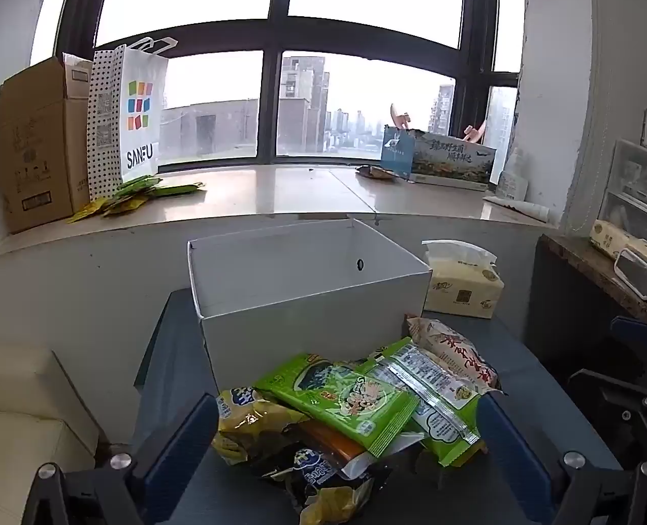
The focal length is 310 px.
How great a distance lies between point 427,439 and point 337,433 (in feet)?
0.26

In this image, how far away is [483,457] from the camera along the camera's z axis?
260 mm

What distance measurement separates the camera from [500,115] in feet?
3.00

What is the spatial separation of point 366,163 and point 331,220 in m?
0.64

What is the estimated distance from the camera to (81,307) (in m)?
0.51

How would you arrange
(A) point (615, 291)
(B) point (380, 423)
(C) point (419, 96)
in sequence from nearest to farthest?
(B) point (380, 423)
(A) point (615, 291)
(C) point (419, 96)

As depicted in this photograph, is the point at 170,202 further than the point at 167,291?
Yes

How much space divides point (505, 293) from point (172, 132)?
115.2 centimetres

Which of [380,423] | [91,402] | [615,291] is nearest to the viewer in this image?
[380,423]

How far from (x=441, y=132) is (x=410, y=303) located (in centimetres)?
97.2

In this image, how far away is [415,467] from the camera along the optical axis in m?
0.25

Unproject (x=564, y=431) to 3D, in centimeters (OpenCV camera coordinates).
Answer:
(31.5, 21.3, 27.3)

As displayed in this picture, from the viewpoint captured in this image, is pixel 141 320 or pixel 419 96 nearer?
pixel 141 320

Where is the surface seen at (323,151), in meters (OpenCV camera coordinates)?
(-0.006, -0.396, 1.068)

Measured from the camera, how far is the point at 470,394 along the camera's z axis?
9.69 inches

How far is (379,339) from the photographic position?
40.3cm

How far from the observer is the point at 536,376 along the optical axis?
369 mm

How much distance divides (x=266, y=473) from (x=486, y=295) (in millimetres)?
436

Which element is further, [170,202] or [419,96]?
[419,96]

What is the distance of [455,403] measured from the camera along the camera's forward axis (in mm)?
244

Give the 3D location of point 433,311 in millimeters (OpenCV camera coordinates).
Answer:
(190, 83, 511)

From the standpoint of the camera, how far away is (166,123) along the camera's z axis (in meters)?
0.90

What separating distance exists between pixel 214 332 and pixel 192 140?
89.7cm
